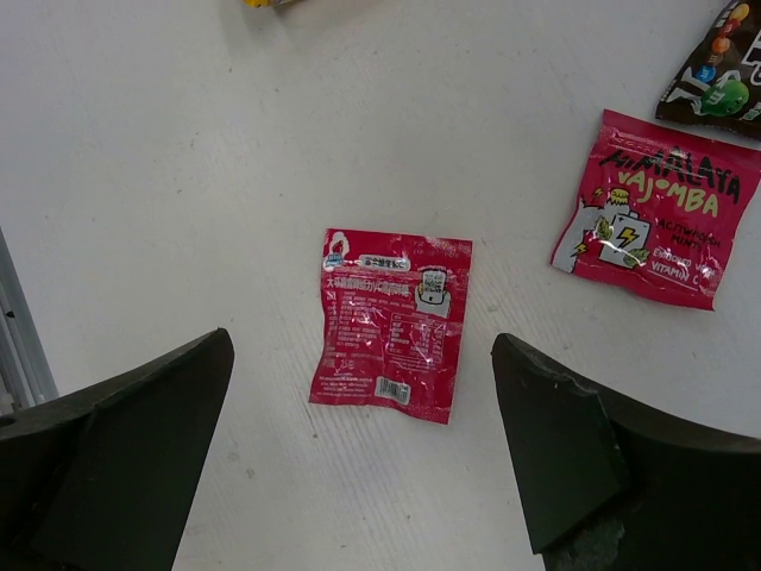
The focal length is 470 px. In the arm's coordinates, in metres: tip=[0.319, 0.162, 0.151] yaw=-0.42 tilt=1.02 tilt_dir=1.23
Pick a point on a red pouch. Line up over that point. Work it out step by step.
Red pouch: at (392, 322)
Going straight down, the gripper lands at: (396, 347)
Error right in the image ≈ -0.003 m
Error up in the image ≈ 0.014 m
Image right, in the arm's axes = (cos(yaw), sin(yaw)) = (cos(-0.42), sin(-0.42)) = (0.913, -0.408)
Image up, in the arm's axes = (-sin(yaw), cos(yaw)) = (0.408, 0.913)
Move = error right × image right + error up × image up = -0.003 × (0.913, -0.408) + 0.014 × (0.408, 0.913) = (0.003, 0.014) m
New position = tip + move = (0.319, 0.162) + (0.003, 0.014) = (0.322, 0.176) m
Length of the move = √(0.003² + 0.014²) = 0.014 m
Lined up before moving (within 0.02 m)? 0.014 < 0.02, so yes
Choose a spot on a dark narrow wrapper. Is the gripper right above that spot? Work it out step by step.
Dark narrow wrapper: at (725, 77)
Going straight down, the gripper lands at: (396, 347)
Error right in the image ≈ 0.178 m
Error up in the image ≈ 0.145 m
Image right, in the arm's axes = (cos(yaw), sin(yaw)) = (cos(-0.42), sin(-0.42)) = (0.913, -0.408)
Image up, in the arm's axes = (-sin(yaw), cos(yaw)) = (0.408, 0.913)
Move = error right × image right + error up × image up = 0.178 × (0.913, -0.408) + 0.145 × (0.408, 0.913) = (0.222, 0.060) m
New position = tip + move = (0.319, 0.162) + (0.222, 0.060) = (0.541, 0.222) m
Length of the move = √(0.222² + 0.060²) = 0.230 m
Lined up (within 0.02 m)? 0.230 ≥ 0.02, so no
